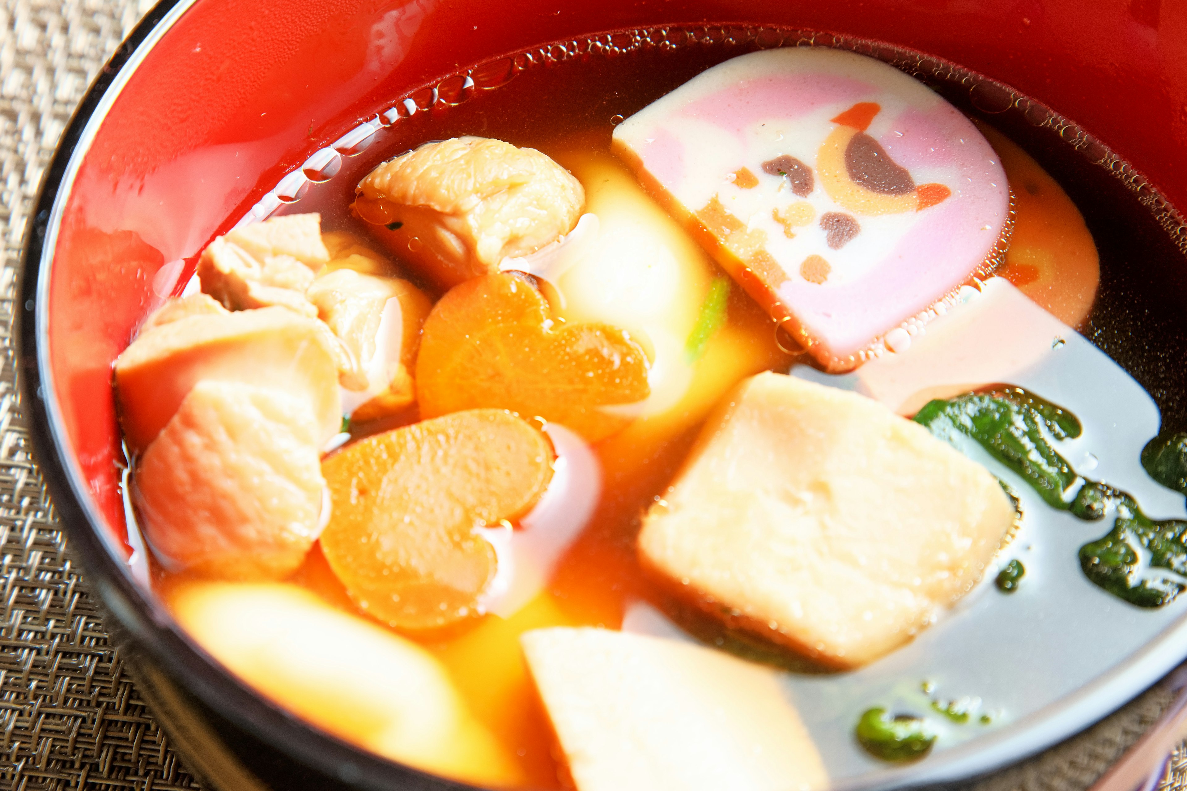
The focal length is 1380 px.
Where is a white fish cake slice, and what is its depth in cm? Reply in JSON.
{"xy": [824, 190], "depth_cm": 17.1}
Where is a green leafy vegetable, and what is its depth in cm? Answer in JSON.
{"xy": [1013, 436], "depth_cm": 15.2}
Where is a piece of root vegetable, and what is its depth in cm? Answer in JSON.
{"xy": [527, 359], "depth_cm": 16.0}
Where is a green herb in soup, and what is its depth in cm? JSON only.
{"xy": [894, 735], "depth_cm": 13.5}
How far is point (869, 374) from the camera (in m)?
0.161
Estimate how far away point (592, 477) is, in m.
0.155
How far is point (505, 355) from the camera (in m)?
0.160
